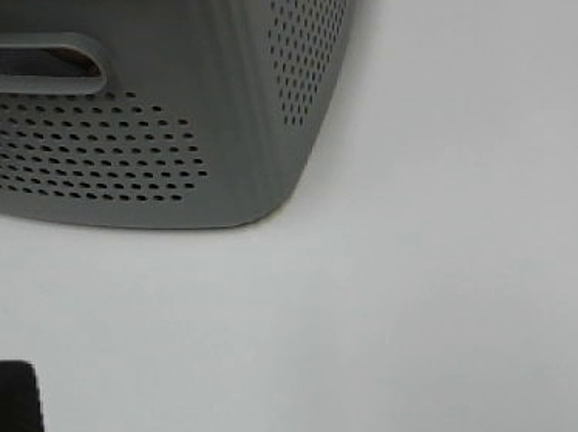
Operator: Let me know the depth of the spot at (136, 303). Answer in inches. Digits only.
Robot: 17.8
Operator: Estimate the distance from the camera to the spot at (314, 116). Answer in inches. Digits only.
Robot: 19.7
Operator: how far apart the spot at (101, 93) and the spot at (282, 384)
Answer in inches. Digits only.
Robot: 6.9
